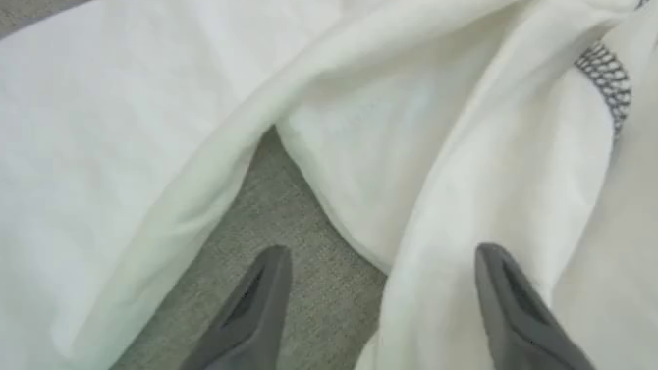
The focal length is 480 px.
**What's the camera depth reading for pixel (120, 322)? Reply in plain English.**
Maybe 12.3 centimetres.

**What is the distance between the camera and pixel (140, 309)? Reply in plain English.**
That's 12.4 centimetres.

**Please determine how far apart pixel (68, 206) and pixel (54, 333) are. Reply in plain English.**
roughly 3.4 centimetres

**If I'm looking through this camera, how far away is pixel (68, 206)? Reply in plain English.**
I'd say 13.4 centimetres.

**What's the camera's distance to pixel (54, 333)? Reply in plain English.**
12.4 centimetres or so.

